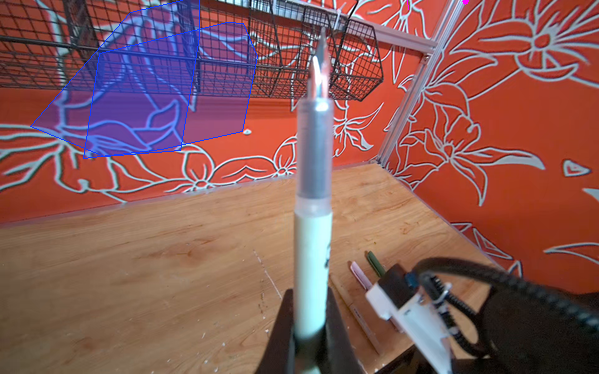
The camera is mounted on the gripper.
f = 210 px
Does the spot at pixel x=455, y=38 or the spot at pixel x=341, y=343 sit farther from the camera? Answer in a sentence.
From the camera's viewpoint, the farther of the spot at pixel x=455, y=38 and the spot at pixel x=341, y=343 is the spot at pixel x=455, y=38.
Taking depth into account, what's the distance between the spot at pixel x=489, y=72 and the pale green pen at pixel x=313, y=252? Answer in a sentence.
Going straight from the spot at pixel x=489, y=72 to the pale green pen at pixel x=313, y=252 covers 0.775 m.
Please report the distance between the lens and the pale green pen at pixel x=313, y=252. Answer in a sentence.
By my estimate, the pale green pen at pixel x=313, y=252 is 0.063 m from the camera.
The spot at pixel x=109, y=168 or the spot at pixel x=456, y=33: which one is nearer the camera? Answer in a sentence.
Between the spot at pixel x=109, y=168 and the spot at pixel x=456, y=33, the one closer to the camera is the spot at pixel x=109, y=168.
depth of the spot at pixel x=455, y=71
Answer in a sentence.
The camera is separated from the spot at pixel x=455, y=71 by 0.639 m.
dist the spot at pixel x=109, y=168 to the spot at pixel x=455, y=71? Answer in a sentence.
The distance of the spot at pixel x=109, y=168 from the spot at pixel x=455, y=71 is about 0.926 m.
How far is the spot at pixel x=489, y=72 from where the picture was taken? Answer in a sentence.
The spot at pixel x=489, y=72 is at a depth of 0.574 m.
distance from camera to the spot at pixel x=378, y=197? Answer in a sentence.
The range from the camera to the spot at pixel x=378, y=197 is 0.668 m.
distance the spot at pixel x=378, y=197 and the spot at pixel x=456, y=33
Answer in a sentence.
A string stretched from the spot at pixel x=378, y=197 to the spot at pixel x=456, y=33 would measure 0.507 m.
